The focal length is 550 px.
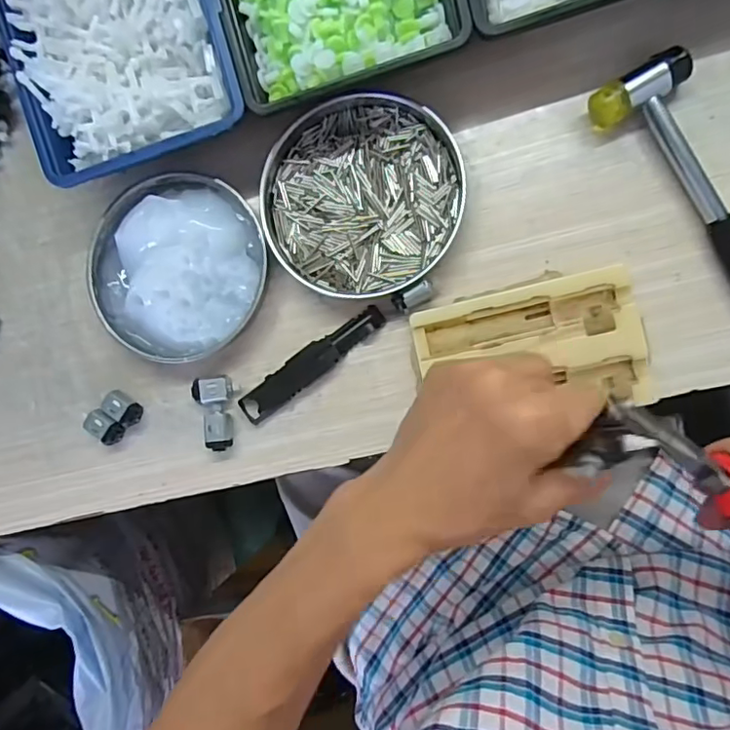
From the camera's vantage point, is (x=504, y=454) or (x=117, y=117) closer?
(x=504, y=454)

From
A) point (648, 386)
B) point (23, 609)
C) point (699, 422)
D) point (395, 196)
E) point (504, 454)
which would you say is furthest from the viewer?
point (699, 422)

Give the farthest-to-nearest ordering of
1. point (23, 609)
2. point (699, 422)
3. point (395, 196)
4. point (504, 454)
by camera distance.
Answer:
1. point (699, 422)
2. point (23, 609)
3. point (395, 196)
4. point (504, 454)

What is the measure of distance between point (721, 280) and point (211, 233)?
0.336m

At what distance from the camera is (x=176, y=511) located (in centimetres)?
77.0

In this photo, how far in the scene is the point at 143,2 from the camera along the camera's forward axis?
0.355 m

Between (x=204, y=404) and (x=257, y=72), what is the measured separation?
8.91 inches

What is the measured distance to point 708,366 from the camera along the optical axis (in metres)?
0.359

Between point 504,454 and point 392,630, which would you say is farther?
point 392,630

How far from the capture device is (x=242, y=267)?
38.7 cm

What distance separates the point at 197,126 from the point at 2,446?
11.45 inches

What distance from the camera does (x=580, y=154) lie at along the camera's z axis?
1.229 ft

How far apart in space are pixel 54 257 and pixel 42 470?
168 millimetres

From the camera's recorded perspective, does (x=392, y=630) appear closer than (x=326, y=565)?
No

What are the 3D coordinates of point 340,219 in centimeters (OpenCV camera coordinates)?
(-1.7, -10.1, 38.5)

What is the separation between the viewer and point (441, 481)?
24.4 centimetres

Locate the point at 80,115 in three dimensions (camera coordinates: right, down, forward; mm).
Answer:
(-189, -165, 363)

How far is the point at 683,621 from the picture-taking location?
38.0 centimetres

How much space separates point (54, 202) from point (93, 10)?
143mm

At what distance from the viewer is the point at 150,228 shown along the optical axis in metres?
0.378

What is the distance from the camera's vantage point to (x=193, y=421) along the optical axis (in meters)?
0.401

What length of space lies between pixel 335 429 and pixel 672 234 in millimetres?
257

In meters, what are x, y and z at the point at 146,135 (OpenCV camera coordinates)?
(-0.145, -0.152, 0.365)
